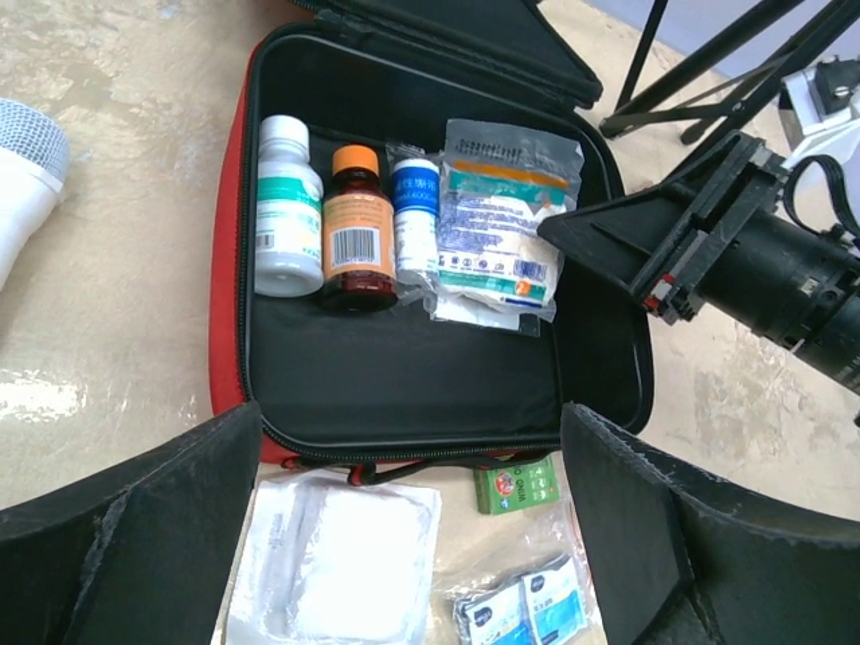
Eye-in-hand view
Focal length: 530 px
The axial distance from the jaws to the white bottle at pixel column 288, row 269 is 4.9 inches.
The separation between the fingertips and the white microphone at pixel column 34, row 144 measures 8.8 inches.
The gap between the jaw tips and the bag at pixel column 359, row 393 is about 7.0 inches.
With respect to the gripper tips, the lateral displacement of the white bottle at pixel column 288, row 269 is 2.7 inches left.
The forward distance from the fingertips along the approach axis to the green packet at pixel column 512, row 489 is 2.7 inches.
